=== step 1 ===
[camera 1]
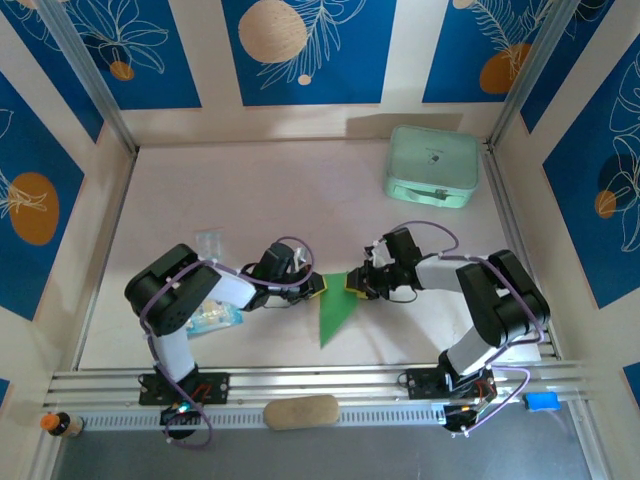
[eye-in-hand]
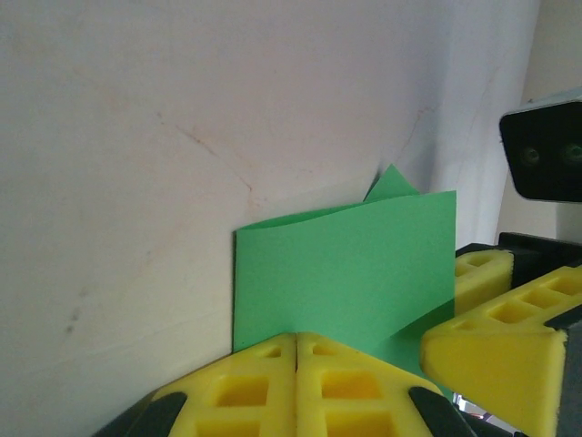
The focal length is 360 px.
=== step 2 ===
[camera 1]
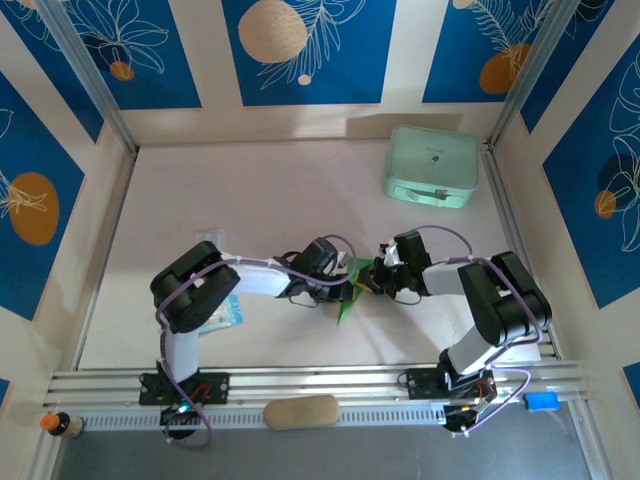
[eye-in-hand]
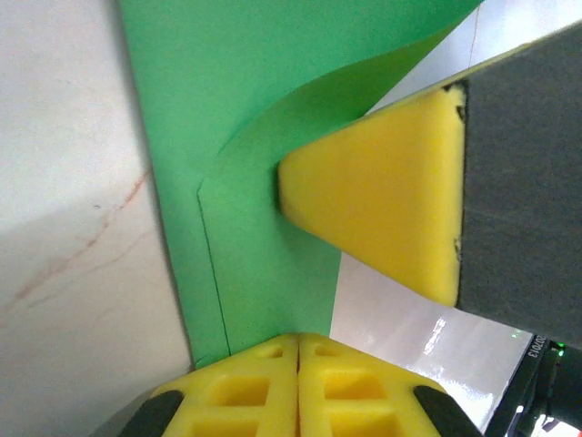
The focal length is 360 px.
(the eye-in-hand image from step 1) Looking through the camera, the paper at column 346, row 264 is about ten centimetres away.
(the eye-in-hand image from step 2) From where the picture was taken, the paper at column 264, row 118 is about eight centimetres away.
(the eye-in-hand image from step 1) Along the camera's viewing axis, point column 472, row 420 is thirty-four centimetres out.
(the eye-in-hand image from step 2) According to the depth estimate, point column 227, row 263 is eight centimetres from the camera.
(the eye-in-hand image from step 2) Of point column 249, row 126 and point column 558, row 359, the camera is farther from point column 558, row 359.
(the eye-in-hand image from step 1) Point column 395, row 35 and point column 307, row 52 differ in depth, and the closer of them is point column 307, row 52.
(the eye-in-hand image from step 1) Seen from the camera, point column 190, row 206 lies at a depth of six centimetres.
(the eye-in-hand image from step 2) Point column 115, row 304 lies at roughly six centimetres from the camera.
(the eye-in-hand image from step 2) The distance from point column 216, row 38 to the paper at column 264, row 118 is two centimetres.
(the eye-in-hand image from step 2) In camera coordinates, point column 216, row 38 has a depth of seven centimetres.
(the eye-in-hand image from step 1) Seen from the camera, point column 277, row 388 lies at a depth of seven centimetres.
